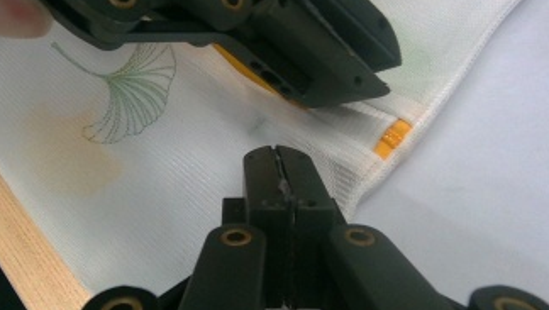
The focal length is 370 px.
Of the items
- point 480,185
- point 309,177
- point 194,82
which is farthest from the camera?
point 194,82

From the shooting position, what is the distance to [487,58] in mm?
113

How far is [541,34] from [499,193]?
0.166 feet

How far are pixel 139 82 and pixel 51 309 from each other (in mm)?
96

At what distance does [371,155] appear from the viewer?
10.7cm

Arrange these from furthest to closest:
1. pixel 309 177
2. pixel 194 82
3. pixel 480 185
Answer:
pixel 194 82 → pixel 480 185 → pixel 309 177

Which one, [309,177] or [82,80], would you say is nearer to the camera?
[309,177]

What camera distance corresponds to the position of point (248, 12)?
0.256 feet

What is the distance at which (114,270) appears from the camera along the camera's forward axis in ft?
0.388

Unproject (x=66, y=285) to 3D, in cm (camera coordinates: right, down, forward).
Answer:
(-8.3, 5.2, 13.9)

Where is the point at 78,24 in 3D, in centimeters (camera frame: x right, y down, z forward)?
(-3.8, -2.5, 6.8)

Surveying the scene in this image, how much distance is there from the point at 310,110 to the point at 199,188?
44 millimetres

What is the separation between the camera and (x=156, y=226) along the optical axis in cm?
11.9

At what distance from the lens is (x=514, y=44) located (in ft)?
0.372

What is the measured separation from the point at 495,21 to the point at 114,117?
13.1cm

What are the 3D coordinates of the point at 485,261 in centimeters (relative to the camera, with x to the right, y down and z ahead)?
(5.2, 2.6, 9.5)

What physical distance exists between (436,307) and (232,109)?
0.090 metres

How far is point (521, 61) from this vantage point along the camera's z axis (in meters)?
0.111

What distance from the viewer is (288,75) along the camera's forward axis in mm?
94

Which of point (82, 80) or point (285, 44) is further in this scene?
point (82, 80)

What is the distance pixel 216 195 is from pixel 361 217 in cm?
4.2

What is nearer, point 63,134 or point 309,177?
point 309,177

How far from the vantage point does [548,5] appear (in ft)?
0.381
